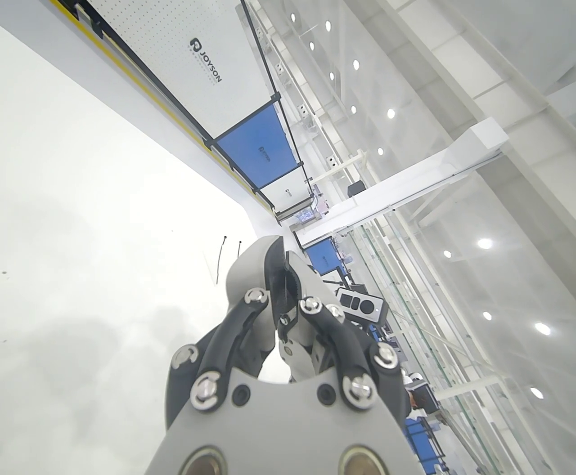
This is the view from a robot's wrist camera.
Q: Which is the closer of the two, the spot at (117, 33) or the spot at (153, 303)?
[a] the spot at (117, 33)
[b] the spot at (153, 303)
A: [b] the spot at (153, 303)
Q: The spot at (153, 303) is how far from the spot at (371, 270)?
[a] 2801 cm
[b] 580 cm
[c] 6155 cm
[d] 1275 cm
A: [b] 580 cm
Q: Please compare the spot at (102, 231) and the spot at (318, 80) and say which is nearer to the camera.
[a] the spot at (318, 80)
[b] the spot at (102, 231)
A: [b] the spot at (102, 231)
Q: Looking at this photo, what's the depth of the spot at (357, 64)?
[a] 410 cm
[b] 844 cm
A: [a] 410 cm
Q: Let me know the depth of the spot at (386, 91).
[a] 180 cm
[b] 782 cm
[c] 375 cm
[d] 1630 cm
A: [c] 375 cm
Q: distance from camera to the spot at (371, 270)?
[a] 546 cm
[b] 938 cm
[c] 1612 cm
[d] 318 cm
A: [a] 546 cm
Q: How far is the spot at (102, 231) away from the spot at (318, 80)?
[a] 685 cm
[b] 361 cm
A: [a] 685 cm
